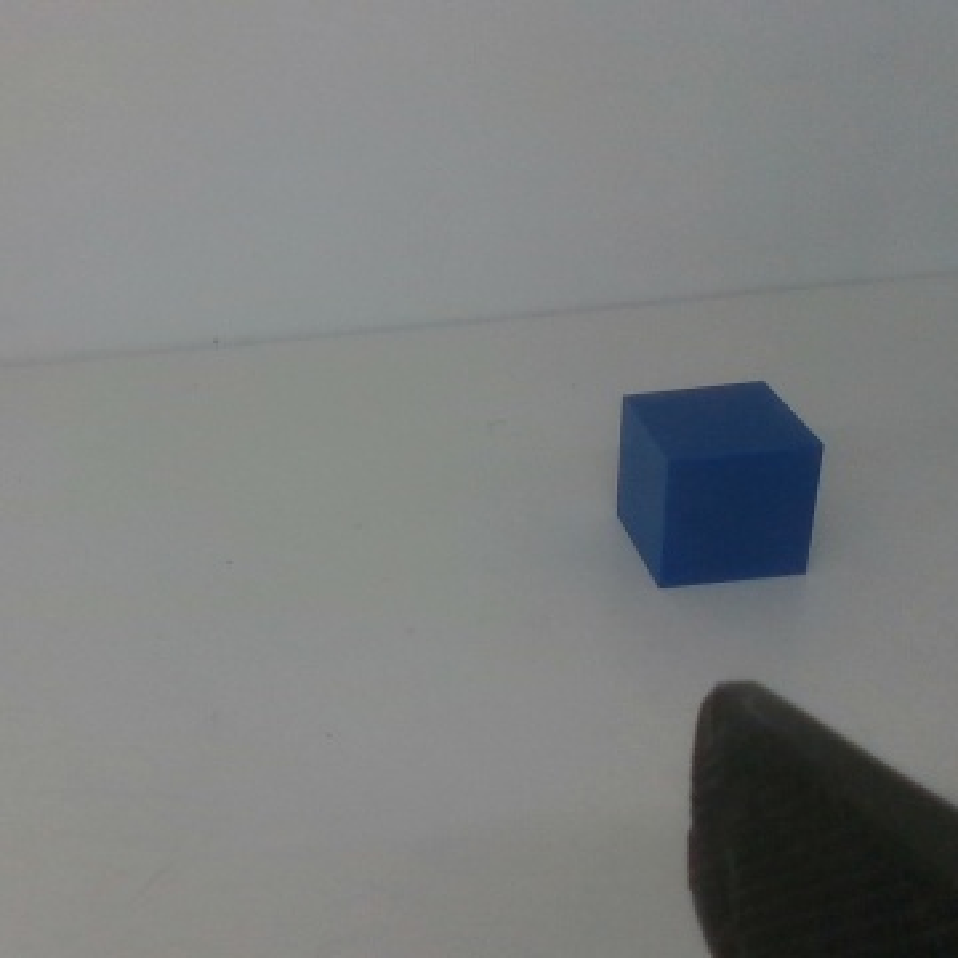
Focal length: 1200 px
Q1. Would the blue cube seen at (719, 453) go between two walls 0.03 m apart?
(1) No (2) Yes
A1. (1) No

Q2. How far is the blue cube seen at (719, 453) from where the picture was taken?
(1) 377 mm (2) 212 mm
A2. (1) 377 mm

